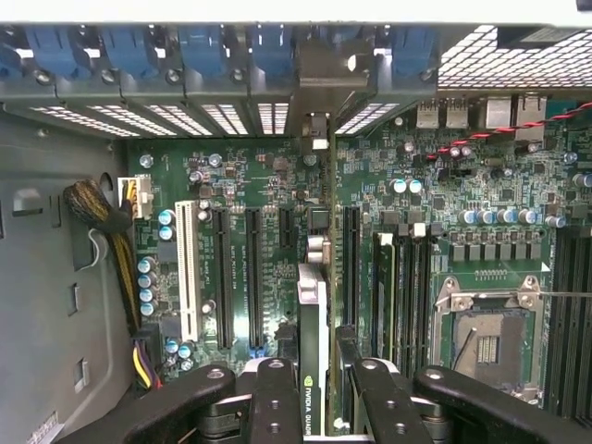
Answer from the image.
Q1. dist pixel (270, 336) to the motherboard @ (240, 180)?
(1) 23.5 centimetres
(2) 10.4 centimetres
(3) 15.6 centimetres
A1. (2) 10.4 centimetres

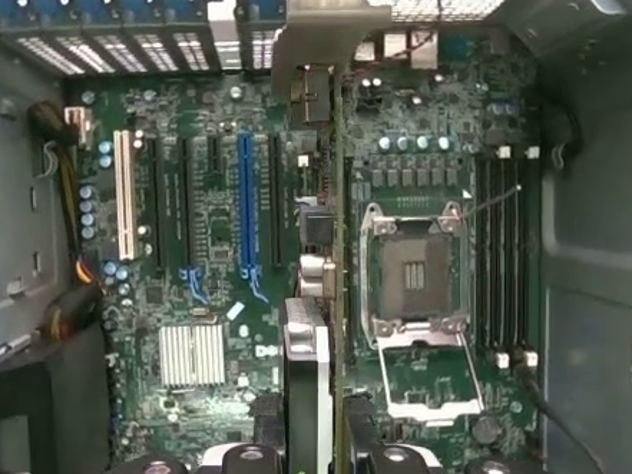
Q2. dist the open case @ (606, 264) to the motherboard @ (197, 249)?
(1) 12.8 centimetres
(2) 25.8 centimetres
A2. (2) 25.8 centimetres

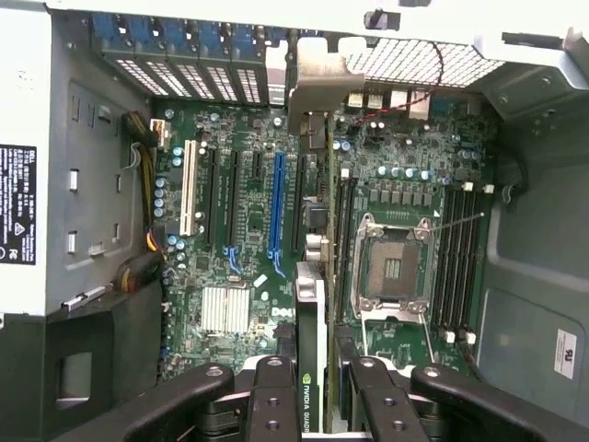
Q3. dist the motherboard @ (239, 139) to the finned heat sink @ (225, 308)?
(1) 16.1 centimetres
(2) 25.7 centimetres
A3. (1) 16.1 centimetres

